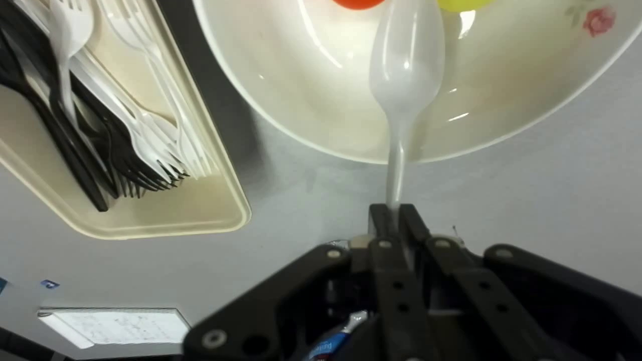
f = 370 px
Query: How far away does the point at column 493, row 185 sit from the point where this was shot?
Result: ~32.4 cm
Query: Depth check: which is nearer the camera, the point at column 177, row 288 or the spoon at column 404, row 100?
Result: the spoon at column 404, row 100
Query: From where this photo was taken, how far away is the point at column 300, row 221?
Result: ~36.8 cm
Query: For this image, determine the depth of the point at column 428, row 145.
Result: ~20.2 cm
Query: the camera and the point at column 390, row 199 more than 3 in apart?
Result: yes
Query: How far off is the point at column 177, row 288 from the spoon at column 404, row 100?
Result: ~42.9 cm
